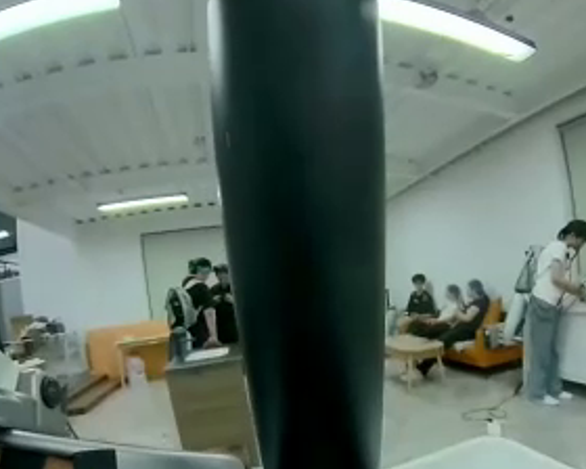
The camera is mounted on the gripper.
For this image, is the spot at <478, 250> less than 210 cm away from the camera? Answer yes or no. no
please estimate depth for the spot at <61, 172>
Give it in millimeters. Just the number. 3480
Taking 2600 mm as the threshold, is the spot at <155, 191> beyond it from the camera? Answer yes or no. yes
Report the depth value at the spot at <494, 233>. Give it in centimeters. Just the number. 332
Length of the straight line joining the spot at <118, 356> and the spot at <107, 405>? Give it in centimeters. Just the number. 112
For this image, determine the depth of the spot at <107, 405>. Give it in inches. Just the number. 135
